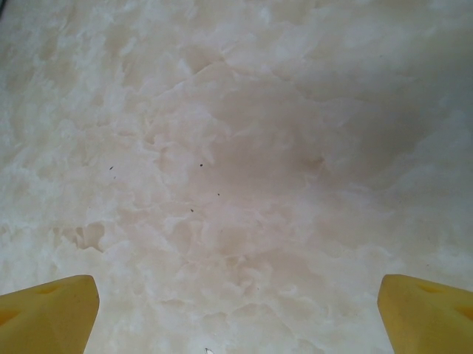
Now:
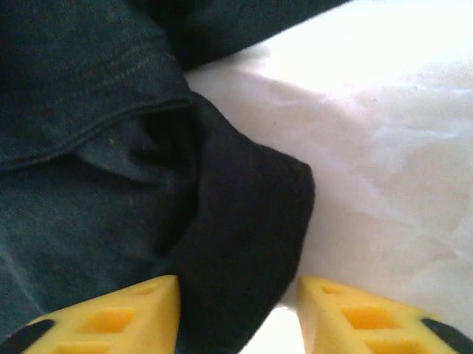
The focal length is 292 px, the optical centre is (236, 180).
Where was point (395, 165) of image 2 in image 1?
[170, 230]
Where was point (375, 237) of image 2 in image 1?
[166, 259]
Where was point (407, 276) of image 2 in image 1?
[175, 273]
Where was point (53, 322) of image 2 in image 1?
on the gripper
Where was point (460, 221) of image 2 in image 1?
[188, 249]
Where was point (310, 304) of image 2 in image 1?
on the gripper
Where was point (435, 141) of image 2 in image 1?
[181, 220]
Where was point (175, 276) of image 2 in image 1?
[85, 280]
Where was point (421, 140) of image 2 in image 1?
[177, 220]
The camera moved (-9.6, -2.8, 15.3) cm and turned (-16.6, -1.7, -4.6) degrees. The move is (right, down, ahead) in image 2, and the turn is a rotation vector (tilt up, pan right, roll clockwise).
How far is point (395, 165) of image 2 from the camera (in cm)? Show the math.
In image 1: (170, 230)
Lens distortion: small
Without the rotation = (170, 230) rotated by (16.6, 1.7, 4.6) degrees = (179, 140)
Disparity in x = 179 − 395 = -216 px
Pixels from centre = 179 − 236 = -57 px
Depth = (focal length × move right − pixels from centre × move ahead) / disparity = (292 × (-9.6) − (-57) × 15.3) / (-216) = (-2803.2 − (-872.1)) / (-216) = -1931.1 / (-216) = 8.9 cm
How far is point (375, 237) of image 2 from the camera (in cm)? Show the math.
In image 1: (166, 259)
Lens distortion: small
Without the rotation = (166, 259) rotated by (16.6, 1.7, 4.6) degrees = (175, 167)
Disparity in x = 175 − 375 = -200 px
Pixels from centre = 175 − 236 = -61 px
Depth = (focal length × move right − pixels from centre × move ahead) / disparity = (292 × (-9.6) − (-61) × 15.3) / (-200) = (-2803.2 − (-933.3)) / (-200) = -1869.9 / (-200) = 9.3 cm
